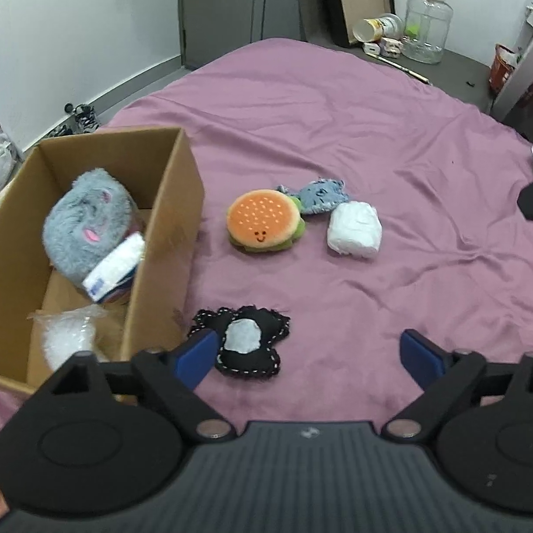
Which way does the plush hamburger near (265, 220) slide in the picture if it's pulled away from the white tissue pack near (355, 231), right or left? left
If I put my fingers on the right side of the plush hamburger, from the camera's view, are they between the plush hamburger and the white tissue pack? yes
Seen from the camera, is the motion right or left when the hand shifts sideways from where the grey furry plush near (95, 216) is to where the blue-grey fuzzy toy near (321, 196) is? right
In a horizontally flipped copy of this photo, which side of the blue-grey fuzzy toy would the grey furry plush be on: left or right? right
